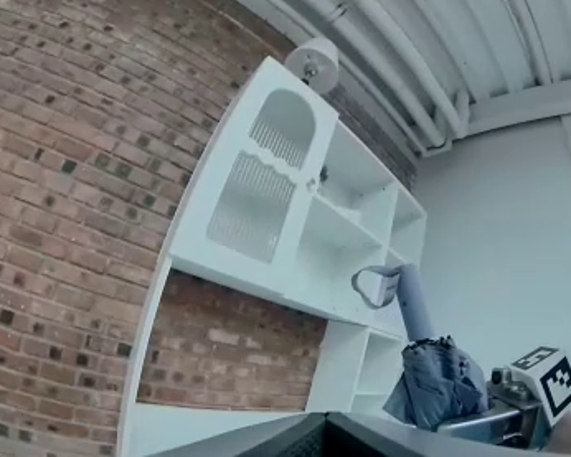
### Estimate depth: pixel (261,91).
Maybe 704 millimetres.

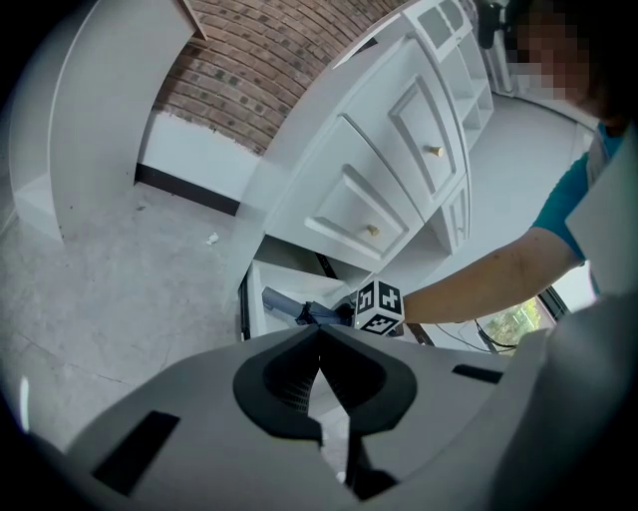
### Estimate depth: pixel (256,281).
Maybe 300 millimetres.

